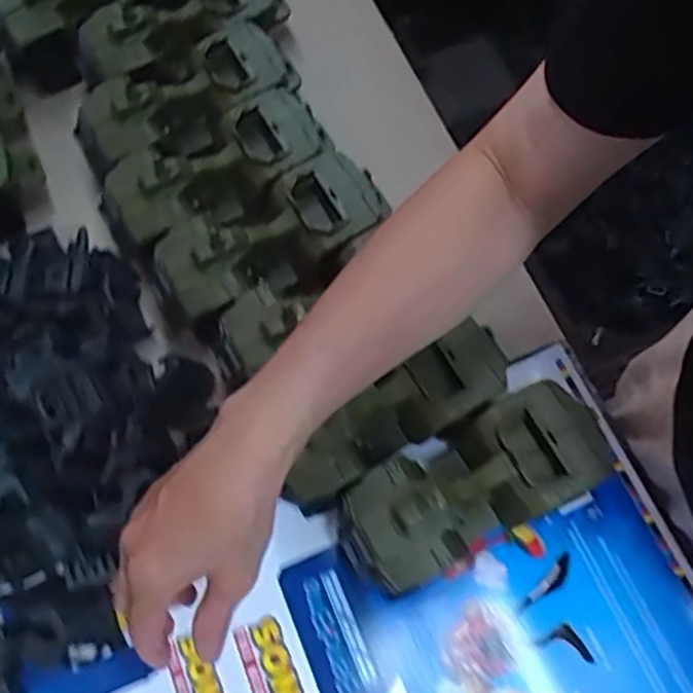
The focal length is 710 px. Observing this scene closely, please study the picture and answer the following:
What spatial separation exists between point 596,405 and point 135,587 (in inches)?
14.15

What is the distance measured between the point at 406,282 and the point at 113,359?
25.0cm

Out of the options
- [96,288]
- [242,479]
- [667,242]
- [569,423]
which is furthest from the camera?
[667,242]

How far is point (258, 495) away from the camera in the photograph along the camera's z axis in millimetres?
338

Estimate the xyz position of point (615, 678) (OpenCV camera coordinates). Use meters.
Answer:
(0.180, 0.222, 0.474)

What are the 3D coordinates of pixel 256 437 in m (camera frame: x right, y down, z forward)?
(-0.043, 0.044, 0.338)

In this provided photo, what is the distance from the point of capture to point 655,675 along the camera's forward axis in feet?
1.56

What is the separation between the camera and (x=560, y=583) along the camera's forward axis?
0.50 meters

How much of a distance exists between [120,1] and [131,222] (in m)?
0.20

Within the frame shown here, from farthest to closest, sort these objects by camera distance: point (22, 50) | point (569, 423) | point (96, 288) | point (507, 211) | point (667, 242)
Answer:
point (667, 242)
point (22, 50)
point (96, 288)
point (569, 423)
point (507, 211)

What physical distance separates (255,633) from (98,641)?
0.355 feet

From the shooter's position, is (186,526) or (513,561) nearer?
(186,526)

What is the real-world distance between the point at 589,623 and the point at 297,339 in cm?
30.0

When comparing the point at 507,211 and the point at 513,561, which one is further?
the point at 513,561

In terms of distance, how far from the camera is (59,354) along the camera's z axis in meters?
0.50

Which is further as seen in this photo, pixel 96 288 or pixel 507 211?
pixel 96 288

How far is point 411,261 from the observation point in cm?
37.1

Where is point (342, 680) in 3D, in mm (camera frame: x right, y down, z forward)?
(-2, 227, 482)

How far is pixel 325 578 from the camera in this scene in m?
0.50

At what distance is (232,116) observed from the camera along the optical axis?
0.58 meters

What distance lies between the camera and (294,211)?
53.3 cm

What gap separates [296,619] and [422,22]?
1213 mm

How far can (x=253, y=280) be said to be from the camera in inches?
21.78
